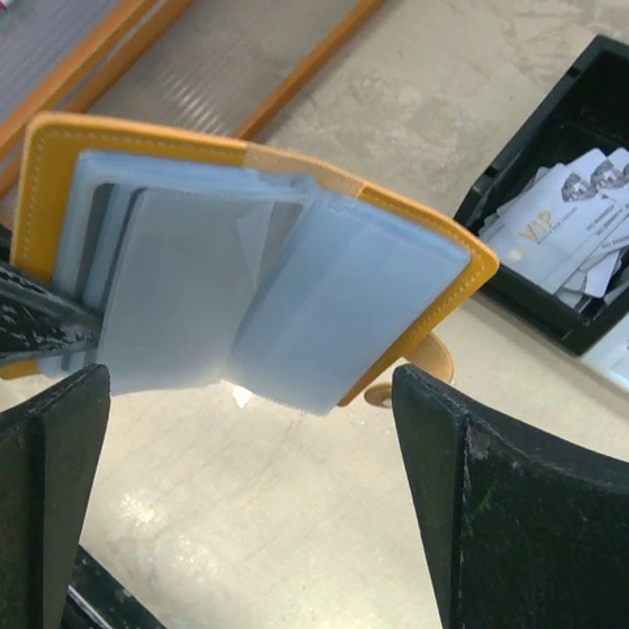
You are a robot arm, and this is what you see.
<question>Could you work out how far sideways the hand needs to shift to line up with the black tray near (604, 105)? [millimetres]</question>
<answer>Around 261 mm right.</answer>
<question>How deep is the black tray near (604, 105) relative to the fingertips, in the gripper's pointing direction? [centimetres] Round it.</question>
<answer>Around 28 cm forward.</answer>
